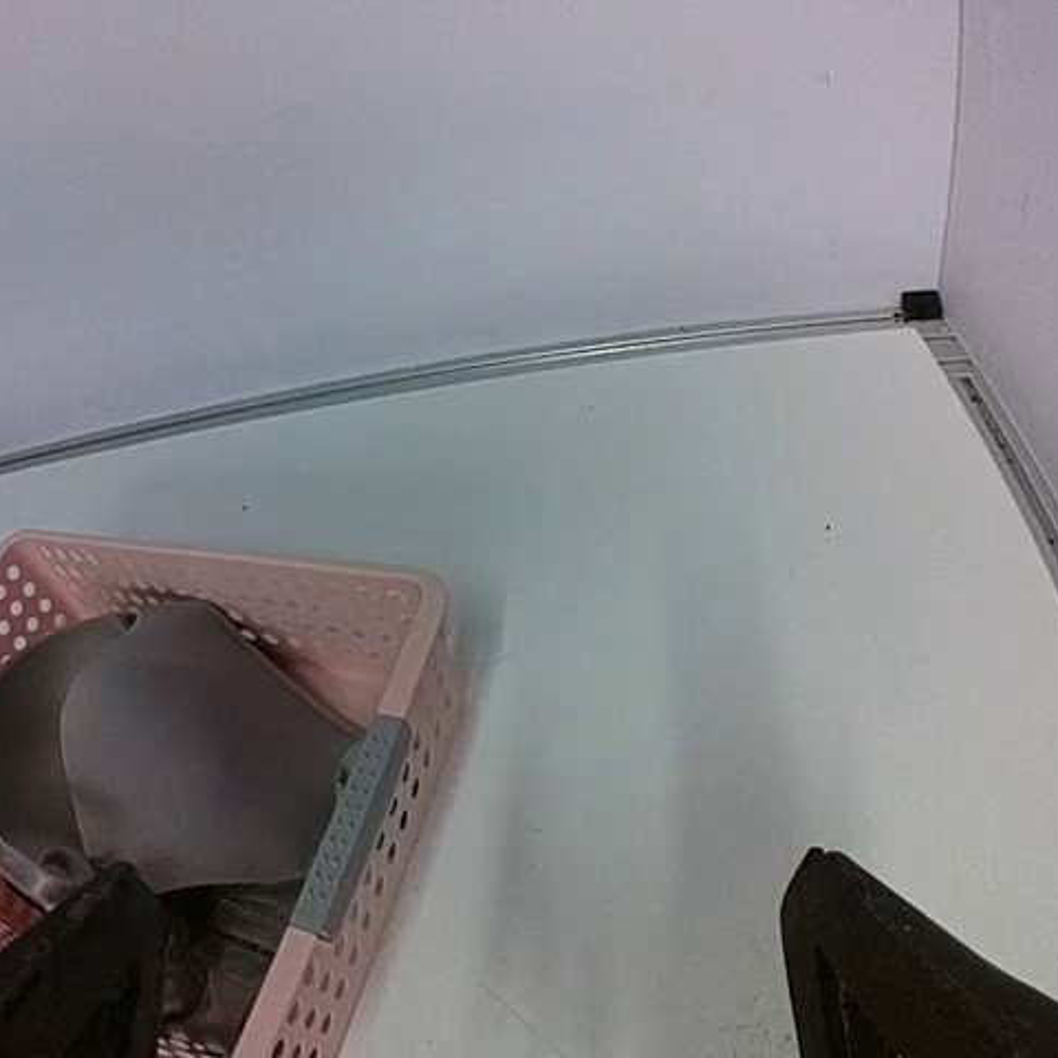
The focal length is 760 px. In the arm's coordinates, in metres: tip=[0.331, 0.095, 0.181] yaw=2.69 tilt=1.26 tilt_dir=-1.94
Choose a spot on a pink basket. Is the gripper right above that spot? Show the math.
Pink basket: pixel (353, 629)
Spot straight below the gripper: (611, 1046)
Gap right in the picture: about -0.094 m
Gap up in the picture: about 0.178 m
Picture right, in the arm's axes = (cos(yaw), sin(yaw)) = (cos(2.69), sin(2.69)) = (-0.900, 0.436)
Picture up, in the arm's axes = (-sin(yaw), cos(yaw)) = (-0.436, -0.900)
Move = gap right * picture right + gap up * picture up = -0.094 * (-0.900, 0.436) + 0.178 * (-0.436, -0.900) = (0.007, -0.201) m
New position = tip + move = (0.331, 0.095) + (0.007, -0.201) = (0.338, -0.106) m
Length of the move = sqrt(0.007^2 + (-0.201)^2) = 0.201 m
Lined up (within 0.02 m)? 0.201 >= 0.02, so no
